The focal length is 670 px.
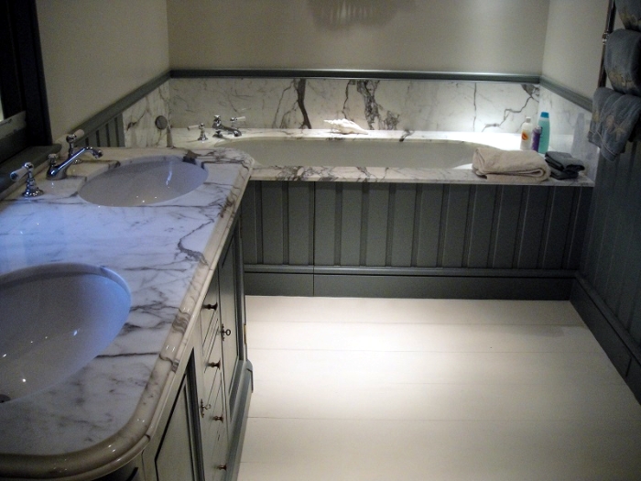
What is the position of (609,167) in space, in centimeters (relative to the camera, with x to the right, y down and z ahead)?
(112, -28, 260)

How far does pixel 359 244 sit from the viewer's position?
289 cm

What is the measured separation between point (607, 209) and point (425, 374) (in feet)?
3.21

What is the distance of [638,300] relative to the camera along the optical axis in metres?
2.33

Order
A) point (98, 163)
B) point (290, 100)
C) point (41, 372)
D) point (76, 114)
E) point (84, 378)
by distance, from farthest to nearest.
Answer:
point (290, 100), point (76, 114), point (98, 163), point (41, 372), point (84, 378)

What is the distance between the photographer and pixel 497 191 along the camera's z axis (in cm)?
279

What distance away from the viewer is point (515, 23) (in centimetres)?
344

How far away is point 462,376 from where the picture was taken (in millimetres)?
2418

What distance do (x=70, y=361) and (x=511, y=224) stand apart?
6.95 feet

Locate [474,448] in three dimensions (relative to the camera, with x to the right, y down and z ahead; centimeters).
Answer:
(47, 64, 206)

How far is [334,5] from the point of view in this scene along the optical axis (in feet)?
11.2

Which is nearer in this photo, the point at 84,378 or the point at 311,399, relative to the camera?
the point at 84,378

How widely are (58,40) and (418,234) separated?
1573mm

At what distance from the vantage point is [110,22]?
2568 mm

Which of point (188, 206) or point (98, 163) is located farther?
point (98, 163)

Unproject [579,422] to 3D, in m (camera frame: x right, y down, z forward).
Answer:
(0.84, 0.59, 2.18)

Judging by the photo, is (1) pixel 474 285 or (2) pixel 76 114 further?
(1) pixel 474 285

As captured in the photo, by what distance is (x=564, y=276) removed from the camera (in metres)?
2.92

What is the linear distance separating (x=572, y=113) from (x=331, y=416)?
1.80 meters

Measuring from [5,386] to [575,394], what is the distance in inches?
74.2

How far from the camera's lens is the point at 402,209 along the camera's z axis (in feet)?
9.27

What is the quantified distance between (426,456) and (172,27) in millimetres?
2500

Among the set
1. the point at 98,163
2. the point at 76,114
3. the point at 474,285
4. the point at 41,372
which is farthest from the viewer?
the point at 474,285
